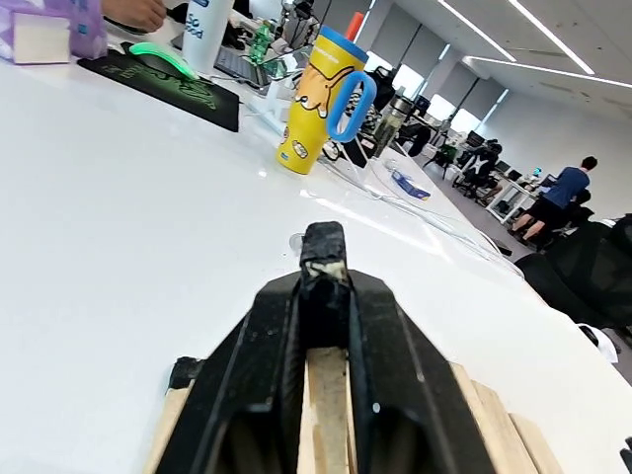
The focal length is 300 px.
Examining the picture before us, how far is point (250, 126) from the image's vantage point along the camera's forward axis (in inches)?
23.49

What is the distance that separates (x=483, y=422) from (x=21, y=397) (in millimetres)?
288

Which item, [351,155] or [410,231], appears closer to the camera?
[410,231]

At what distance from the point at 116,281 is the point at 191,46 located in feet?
2.393

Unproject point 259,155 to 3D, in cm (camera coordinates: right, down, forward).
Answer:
(-10.6, -17.3, 50.5)

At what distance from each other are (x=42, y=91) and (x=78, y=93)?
4.2cm

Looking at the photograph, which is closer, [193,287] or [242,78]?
[193,287]

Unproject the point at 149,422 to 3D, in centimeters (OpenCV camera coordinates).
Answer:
(-8.7, 8.3, 15.0)

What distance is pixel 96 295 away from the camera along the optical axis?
0.186 m

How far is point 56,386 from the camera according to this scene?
0.143 meters

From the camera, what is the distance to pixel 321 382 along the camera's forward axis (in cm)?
8.8

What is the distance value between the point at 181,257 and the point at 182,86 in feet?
1.630

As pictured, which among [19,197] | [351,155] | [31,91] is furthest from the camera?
[351,155]

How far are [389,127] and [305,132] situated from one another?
51.9cm

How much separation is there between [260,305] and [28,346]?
156 mm

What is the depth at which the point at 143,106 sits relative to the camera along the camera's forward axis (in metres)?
0.428

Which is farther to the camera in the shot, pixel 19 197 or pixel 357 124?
pixel 357 124

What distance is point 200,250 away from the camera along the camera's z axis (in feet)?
0.859

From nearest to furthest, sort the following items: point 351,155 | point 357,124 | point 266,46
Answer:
point 357,124
point 351,155
point 266,46

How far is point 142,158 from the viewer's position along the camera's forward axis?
12.82 inches

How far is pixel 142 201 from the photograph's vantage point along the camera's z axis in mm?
272

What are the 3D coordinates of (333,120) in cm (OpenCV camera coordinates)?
(1.8, -21.8, 47.5)

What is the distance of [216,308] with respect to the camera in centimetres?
22.4
